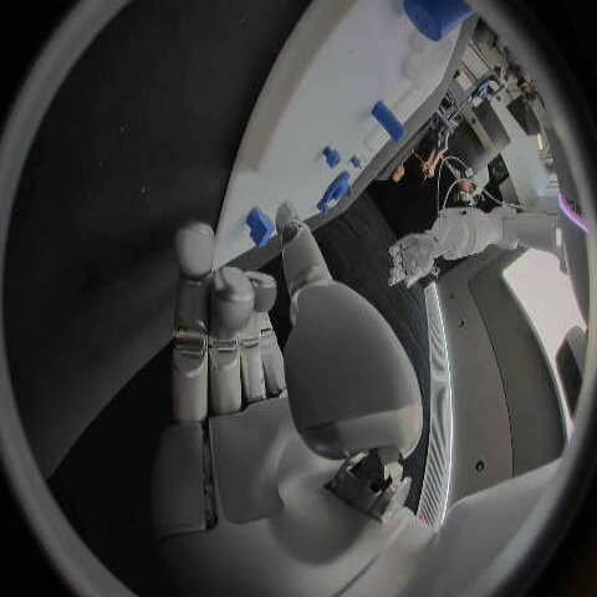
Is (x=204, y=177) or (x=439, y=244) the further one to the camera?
(x=439, y=244)

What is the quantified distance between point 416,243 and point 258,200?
466mm

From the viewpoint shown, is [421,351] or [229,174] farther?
[421,351]

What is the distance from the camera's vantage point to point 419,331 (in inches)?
60.28

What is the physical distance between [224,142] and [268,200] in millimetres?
80

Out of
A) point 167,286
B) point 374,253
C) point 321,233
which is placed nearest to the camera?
point 167,286

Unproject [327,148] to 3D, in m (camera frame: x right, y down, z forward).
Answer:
(0.031, -0.109, 0.128)

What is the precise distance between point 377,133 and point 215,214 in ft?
0.843

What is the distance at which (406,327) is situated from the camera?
1.358m

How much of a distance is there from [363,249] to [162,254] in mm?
1586

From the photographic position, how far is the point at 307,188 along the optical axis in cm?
20.6

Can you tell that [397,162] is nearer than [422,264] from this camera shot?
No

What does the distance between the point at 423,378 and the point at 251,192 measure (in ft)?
5.891

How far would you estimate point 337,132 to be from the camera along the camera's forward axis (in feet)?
0.390

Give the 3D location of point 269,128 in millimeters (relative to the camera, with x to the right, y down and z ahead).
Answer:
(-14, -78, 77)

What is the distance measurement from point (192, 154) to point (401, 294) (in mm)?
1950

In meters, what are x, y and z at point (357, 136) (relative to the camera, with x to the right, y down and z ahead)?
(0.077, -0.156, 0.157)

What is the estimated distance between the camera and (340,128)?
11.6 centimetres

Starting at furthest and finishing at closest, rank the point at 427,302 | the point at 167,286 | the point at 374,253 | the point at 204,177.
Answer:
the point at 427,302 > the point at 374,253 > the point at 167,286 > the point at 204,177

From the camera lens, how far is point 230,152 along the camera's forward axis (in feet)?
0.295

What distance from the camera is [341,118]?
104mm

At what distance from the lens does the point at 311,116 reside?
82 mm

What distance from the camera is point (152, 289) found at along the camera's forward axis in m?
0.115
